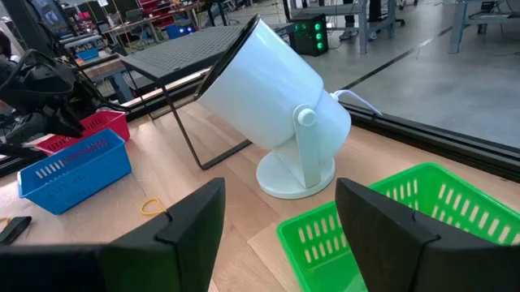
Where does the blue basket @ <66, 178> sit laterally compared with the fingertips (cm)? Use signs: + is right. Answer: -29.4
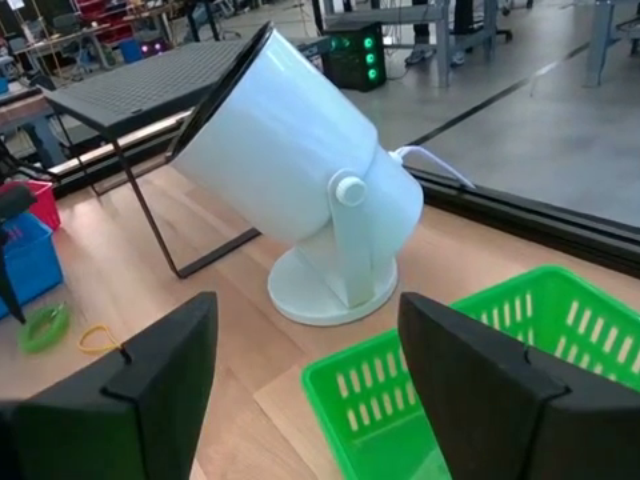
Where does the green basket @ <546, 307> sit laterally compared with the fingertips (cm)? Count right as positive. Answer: 13.8
